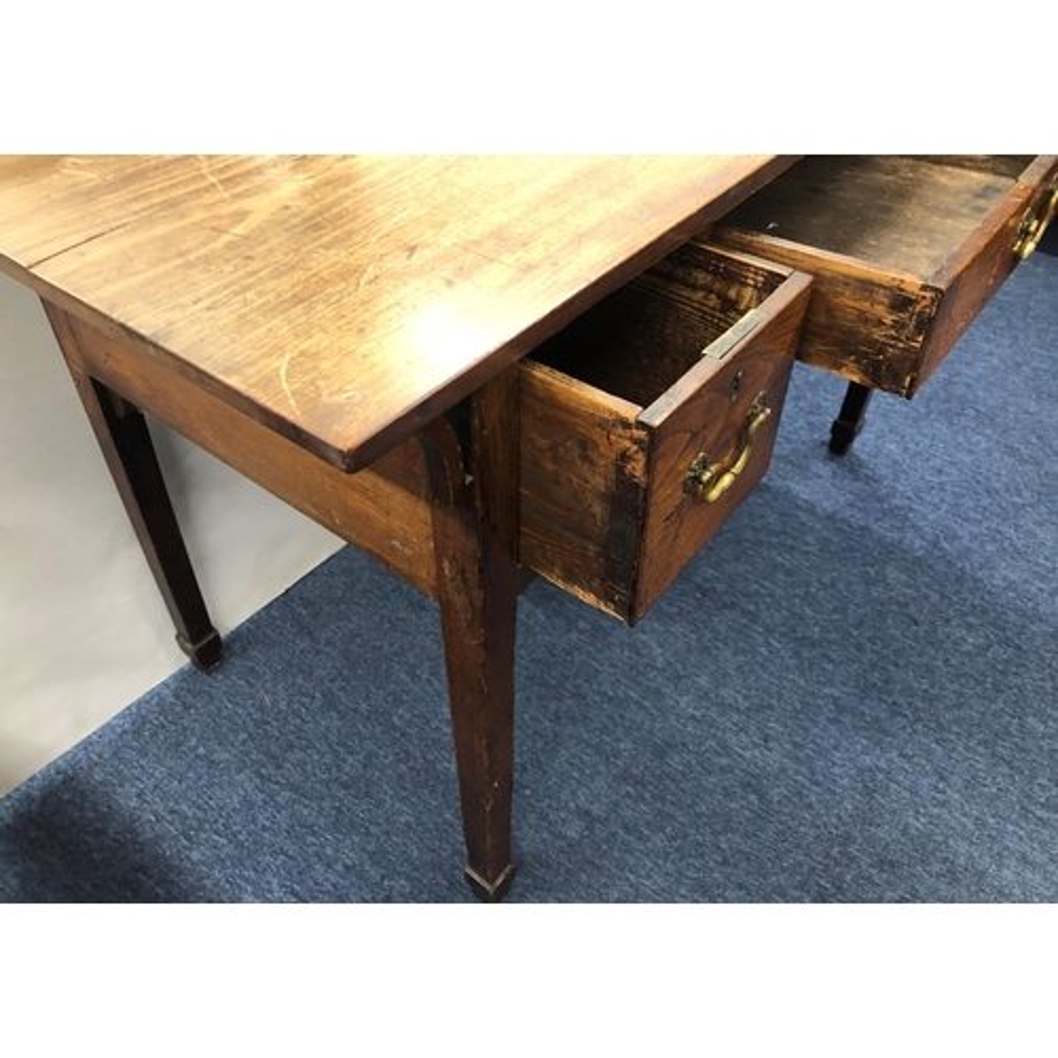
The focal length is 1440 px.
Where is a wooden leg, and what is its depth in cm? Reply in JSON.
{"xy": [479, 623], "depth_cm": 165.9}
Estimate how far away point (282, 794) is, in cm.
230.9
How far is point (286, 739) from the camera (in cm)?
239.3
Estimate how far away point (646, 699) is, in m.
2.471
